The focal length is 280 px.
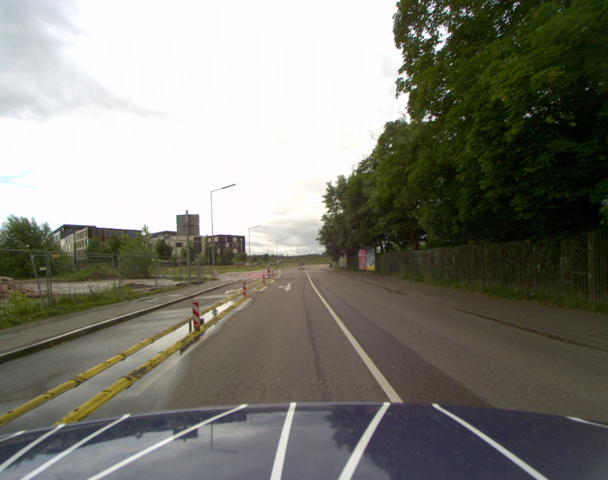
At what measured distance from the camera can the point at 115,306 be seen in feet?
35.0

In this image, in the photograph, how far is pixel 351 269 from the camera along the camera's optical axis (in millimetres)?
36326

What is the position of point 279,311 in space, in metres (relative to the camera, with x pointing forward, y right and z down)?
(9.13, -0.84, 2.43)

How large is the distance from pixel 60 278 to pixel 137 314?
32376mm

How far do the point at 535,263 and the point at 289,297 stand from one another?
8.87m

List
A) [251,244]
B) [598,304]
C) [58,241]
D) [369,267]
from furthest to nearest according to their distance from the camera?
[251,244] > [58,241] > [369,267] > [598,304]

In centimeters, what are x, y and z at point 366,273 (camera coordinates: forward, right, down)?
(2906, 644, 350)

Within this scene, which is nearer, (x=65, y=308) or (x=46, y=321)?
(x=46, y=321)

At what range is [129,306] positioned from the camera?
35.3 ft

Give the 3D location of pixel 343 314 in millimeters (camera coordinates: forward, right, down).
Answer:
(8462, 1194, 2329)

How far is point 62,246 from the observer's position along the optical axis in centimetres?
4631

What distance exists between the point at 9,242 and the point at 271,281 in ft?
122

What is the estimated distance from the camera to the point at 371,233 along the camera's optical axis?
22.0 m

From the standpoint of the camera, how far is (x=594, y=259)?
7.41m

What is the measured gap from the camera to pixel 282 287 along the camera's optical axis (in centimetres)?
1747

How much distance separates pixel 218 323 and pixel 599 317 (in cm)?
938

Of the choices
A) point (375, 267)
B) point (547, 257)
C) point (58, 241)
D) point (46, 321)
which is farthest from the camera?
point (58, 241)

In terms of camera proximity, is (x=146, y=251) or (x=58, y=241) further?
(x=58, y=241)

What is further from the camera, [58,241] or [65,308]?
[58,241]

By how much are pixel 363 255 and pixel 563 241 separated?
24.2 m

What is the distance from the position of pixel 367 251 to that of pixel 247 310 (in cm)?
2278

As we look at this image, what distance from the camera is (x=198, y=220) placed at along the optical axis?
1894 cm

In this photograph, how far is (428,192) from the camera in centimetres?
1002
